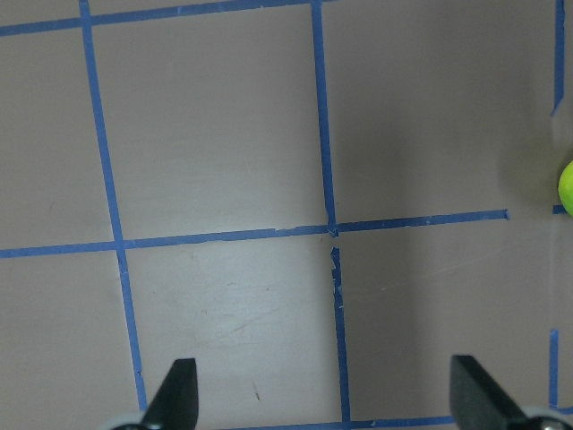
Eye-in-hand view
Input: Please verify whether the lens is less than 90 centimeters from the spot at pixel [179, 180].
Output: yes
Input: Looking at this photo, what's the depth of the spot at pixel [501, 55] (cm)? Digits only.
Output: 42.1
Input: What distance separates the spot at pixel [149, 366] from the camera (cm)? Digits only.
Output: 50.0
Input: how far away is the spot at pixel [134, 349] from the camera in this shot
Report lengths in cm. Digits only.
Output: 49.7
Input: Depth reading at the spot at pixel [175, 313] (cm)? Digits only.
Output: 48.7
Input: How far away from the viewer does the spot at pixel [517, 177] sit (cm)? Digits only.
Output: 44.5
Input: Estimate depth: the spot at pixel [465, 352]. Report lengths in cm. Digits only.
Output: 48.6
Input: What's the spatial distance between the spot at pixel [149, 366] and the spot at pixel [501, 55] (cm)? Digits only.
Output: 52.0
